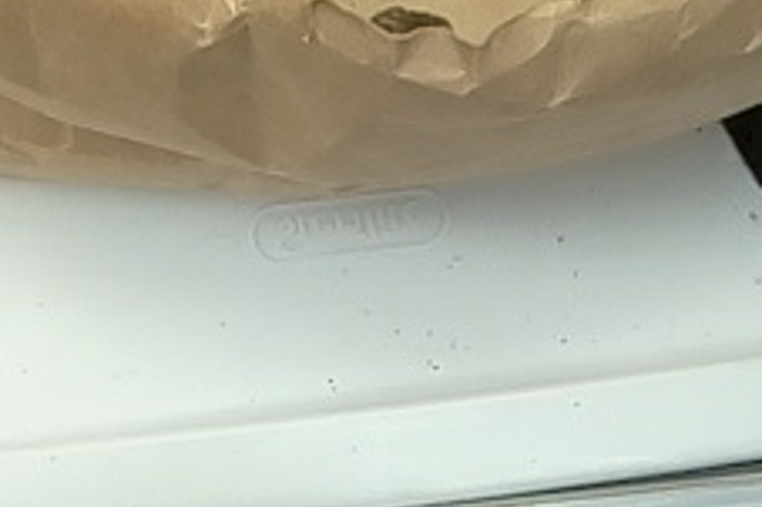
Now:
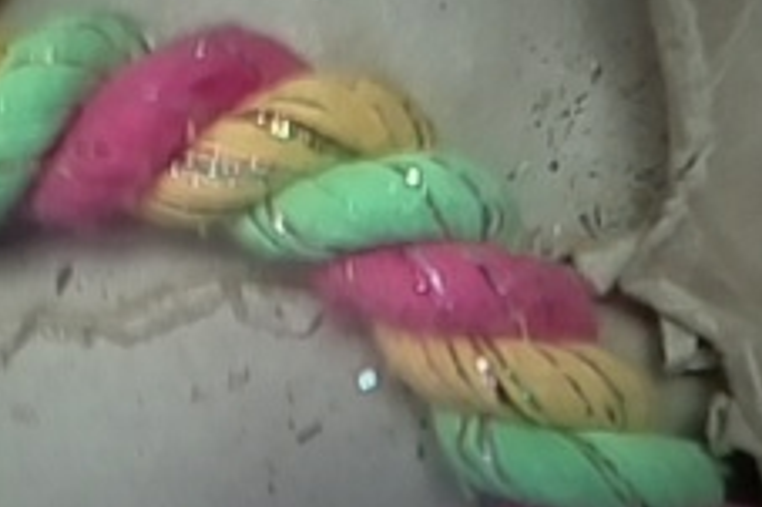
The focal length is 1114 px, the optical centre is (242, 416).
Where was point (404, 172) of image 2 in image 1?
out of view
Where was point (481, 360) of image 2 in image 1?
out of view
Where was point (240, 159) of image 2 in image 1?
out of view
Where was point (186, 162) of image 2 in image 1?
out of view
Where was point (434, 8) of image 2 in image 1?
out of view
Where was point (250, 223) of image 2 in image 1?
out of view
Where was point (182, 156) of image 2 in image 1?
out of view
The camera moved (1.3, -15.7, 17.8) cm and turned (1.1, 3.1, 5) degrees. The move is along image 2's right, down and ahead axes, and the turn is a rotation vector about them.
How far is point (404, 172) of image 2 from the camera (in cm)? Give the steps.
In image 1: out of view, so can't triangulate
Depth by eye ~ 9.2 cm
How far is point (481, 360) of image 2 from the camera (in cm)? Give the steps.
In image 1: out of view, so can't triangulate
Depth by eye ~ 9.5 cm
